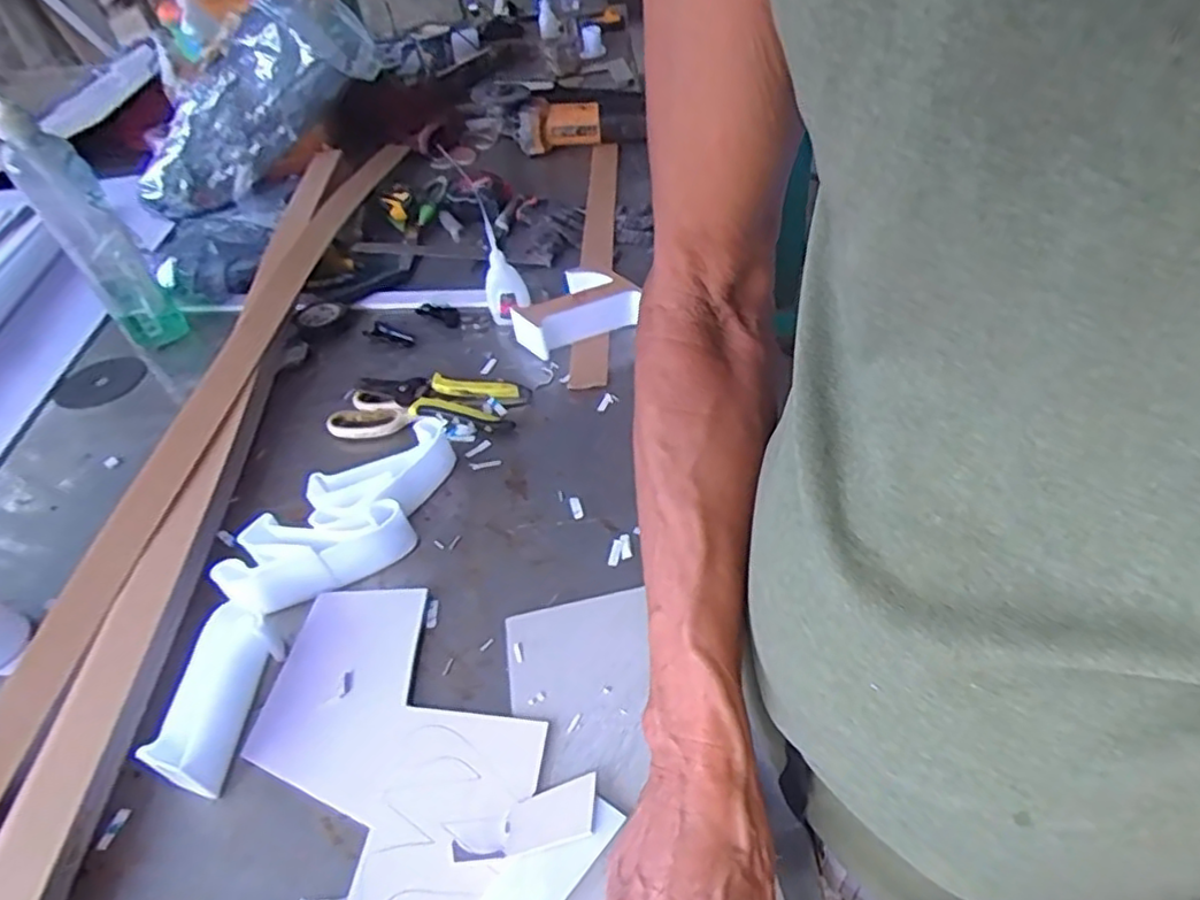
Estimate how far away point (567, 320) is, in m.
0.765
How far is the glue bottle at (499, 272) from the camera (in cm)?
79.0
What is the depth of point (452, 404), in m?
0.709
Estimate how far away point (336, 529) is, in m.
0.579
